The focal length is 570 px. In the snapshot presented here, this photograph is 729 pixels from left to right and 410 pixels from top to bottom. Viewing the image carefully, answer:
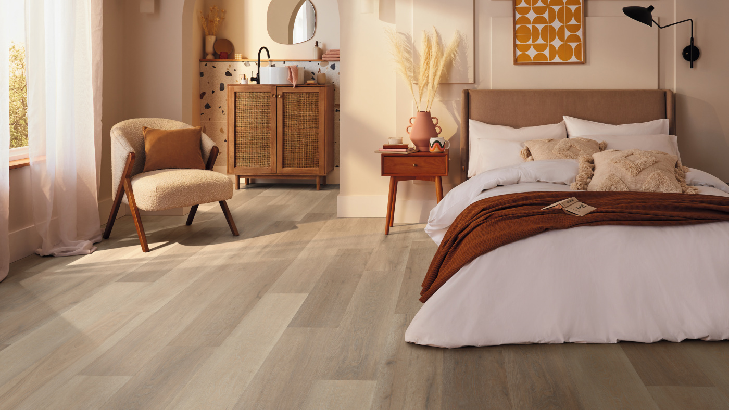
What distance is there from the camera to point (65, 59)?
3643 millimetres

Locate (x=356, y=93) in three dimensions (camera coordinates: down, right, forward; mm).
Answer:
(-895, -61, 4547)

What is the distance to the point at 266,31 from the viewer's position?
6.37m

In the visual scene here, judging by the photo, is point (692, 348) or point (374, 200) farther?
point (374, 200)

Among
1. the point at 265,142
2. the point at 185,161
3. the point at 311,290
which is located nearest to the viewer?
the point at 311,290

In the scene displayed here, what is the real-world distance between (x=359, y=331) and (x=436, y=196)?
2282 millimetres

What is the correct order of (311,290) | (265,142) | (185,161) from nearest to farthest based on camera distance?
(311,290)
(185,161)
(265,142)

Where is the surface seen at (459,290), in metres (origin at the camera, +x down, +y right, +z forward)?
(0.32, 0.36, 2.14)

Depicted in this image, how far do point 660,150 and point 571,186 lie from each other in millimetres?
966

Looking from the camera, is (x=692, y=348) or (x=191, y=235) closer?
(x=692, y=348)

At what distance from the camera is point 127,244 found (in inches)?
150

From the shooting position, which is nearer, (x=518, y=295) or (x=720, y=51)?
(x=518, y=295)

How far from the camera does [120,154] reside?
146 inches

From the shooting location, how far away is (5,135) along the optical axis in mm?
3102

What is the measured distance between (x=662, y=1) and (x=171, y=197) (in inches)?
148

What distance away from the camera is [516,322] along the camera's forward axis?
6.91 ft

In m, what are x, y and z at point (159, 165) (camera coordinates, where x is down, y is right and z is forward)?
(-0.28, -1.43, 3.95)

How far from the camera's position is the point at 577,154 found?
3449 millimetres

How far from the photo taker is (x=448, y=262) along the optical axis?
239 centimetres

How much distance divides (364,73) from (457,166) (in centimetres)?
105

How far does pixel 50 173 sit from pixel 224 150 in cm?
298

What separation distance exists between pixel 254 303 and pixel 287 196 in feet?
10.5

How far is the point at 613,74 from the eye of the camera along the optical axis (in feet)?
14.0
